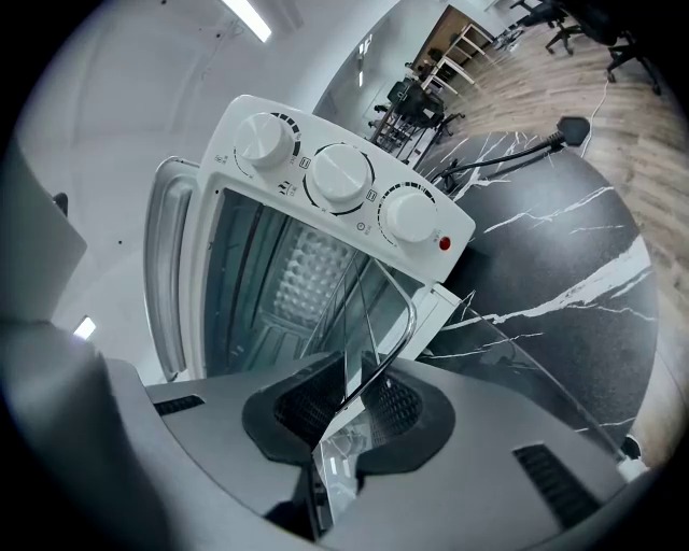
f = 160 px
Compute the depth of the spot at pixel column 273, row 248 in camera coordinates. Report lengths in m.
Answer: The distance between the lens and the spot at pixel column 273, row 248 is 0.303 m.
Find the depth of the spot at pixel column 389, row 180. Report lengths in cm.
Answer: The distance between the lens and the spot at pixel column 389, row 180 is 10.9 cm.
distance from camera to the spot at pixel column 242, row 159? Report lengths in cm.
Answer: The z-distance from the camera to the spot at pixel column 242, row 159 is 9.2 cm.
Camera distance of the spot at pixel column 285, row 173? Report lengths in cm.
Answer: The estimated depth of the spot at pixel column 285, row 173 from the camera is 10.0 cm.
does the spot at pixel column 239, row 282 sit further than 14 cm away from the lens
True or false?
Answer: true
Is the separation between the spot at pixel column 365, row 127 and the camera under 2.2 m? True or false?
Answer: false
